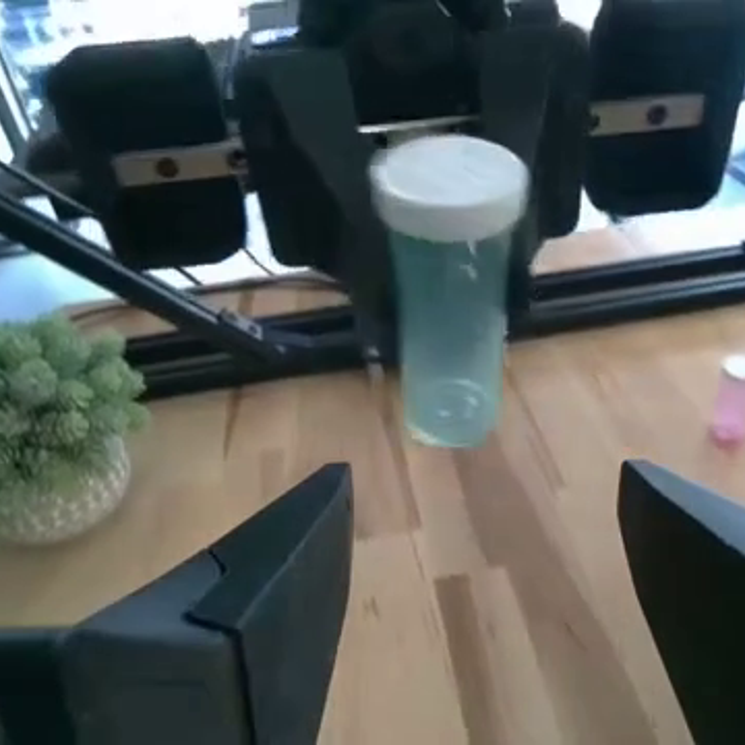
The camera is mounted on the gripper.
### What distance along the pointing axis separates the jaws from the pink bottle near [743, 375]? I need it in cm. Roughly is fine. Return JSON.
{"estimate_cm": 31}

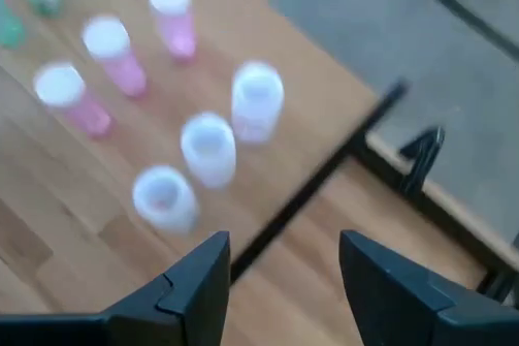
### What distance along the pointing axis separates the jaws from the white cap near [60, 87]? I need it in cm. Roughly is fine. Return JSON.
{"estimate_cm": 11}

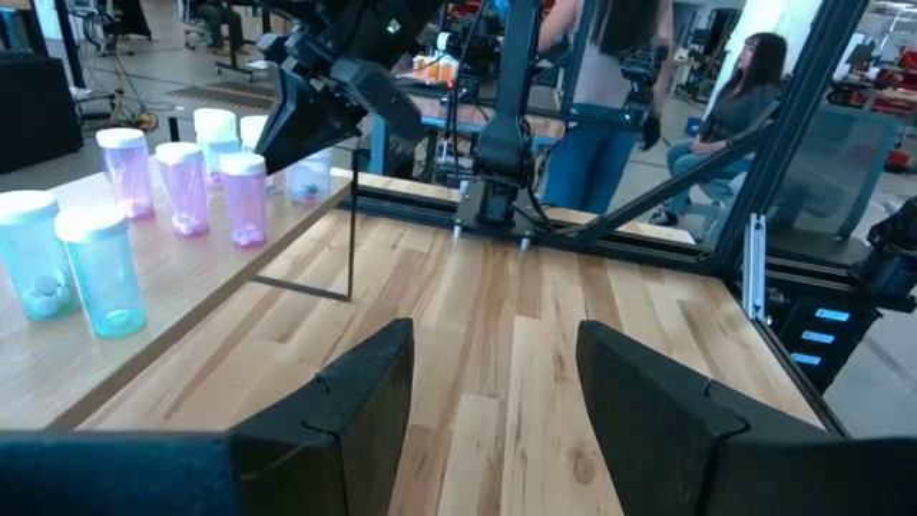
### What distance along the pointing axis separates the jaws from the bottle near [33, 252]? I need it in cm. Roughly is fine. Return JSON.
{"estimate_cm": 12}

